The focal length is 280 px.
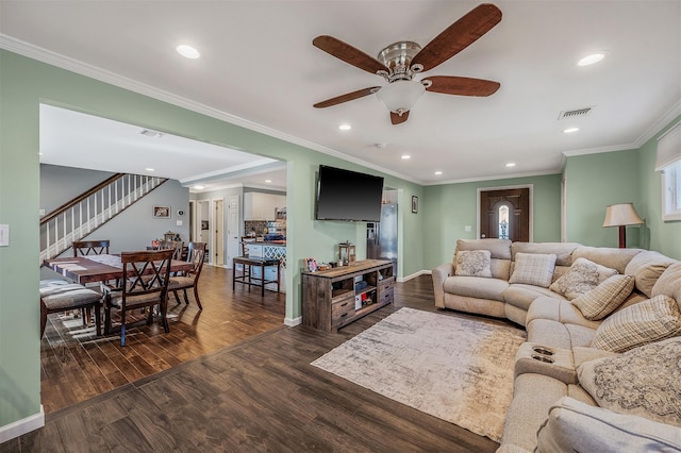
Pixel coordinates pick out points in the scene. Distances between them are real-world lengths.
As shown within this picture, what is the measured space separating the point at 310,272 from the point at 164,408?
190cm

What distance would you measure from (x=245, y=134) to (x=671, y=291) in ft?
11.6

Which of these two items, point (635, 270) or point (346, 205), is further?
point (346, 205)

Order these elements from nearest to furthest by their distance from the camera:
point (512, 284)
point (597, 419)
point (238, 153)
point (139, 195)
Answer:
point (597, 419)
point (512, 284)
point (238, 153)
point (139, 195)

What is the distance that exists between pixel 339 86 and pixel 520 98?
1589 mm

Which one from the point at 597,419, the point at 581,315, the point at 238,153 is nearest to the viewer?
the point at 597,419

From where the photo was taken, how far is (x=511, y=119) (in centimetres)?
296

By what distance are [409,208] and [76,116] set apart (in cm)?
570

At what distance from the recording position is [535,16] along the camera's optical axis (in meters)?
1.48

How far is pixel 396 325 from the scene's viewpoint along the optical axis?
3.49 meters

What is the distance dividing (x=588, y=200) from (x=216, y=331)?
5.24m

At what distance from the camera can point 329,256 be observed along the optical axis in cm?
420

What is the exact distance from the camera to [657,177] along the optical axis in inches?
123

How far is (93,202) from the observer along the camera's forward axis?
6.02 meters

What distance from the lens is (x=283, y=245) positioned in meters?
5.24

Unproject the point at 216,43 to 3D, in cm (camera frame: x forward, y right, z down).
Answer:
(170, -74, -110)

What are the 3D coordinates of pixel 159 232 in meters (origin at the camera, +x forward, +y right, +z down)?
(7.00, -4.49, 0.14)

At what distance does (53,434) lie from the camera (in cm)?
171

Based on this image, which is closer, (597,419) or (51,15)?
(597,419)

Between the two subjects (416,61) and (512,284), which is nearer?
(416,61)

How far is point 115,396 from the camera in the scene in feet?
6.81

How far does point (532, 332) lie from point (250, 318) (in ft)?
10.2

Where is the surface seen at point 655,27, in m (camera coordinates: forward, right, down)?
(1.57, 1.75, -1.10)
